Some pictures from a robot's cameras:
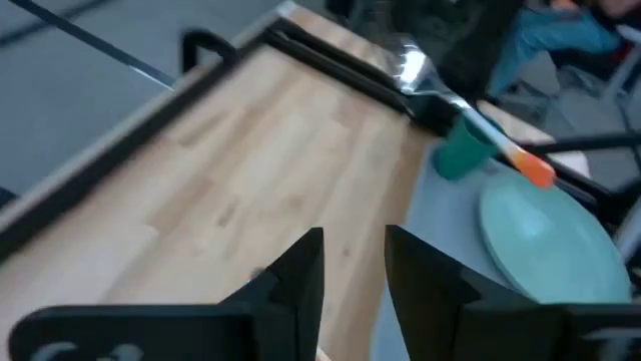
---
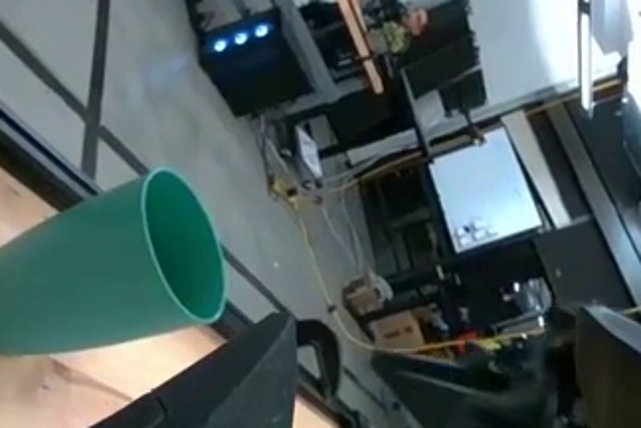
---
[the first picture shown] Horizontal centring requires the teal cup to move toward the left.
